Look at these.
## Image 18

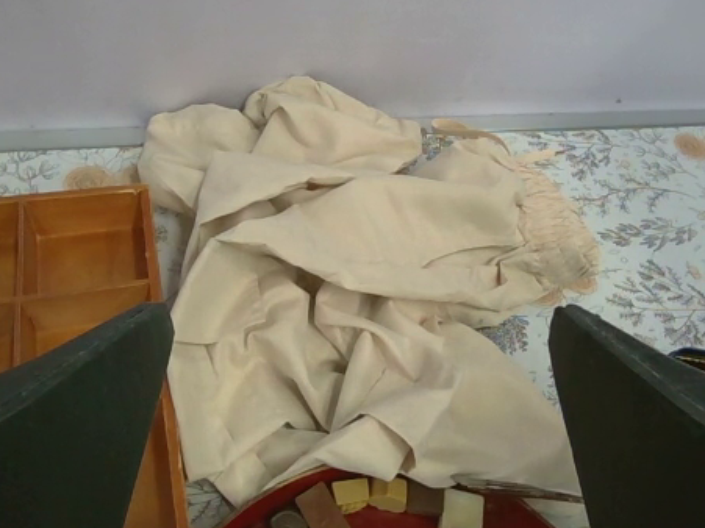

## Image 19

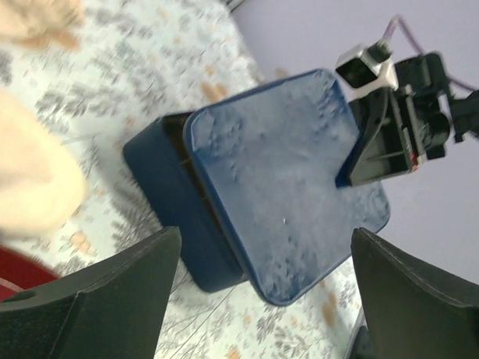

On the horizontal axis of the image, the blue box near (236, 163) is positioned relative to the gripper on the left.
